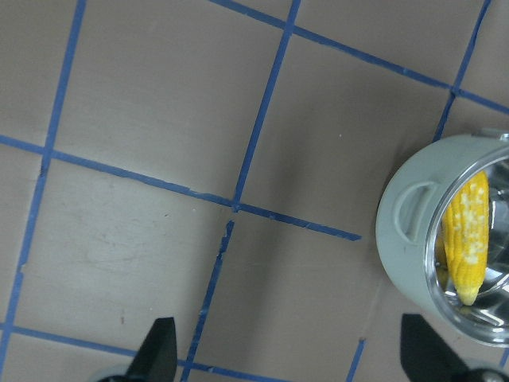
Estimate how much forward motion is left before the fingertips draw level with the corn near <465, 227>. 27.8 cm
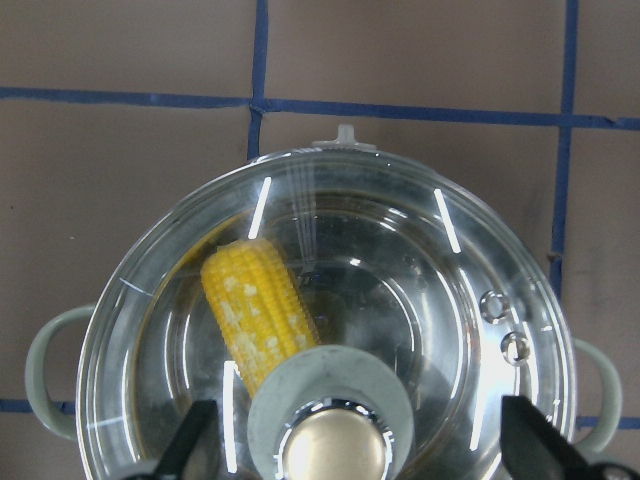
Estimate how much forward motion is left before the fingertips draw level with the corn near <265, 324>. 10.0 cm
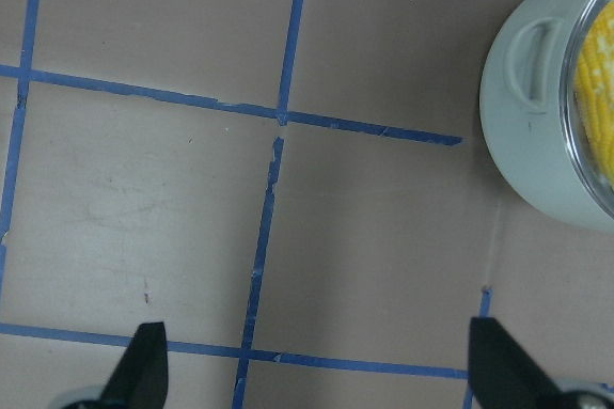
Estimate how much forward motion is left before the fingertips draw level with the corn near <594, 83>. 27.2 cm
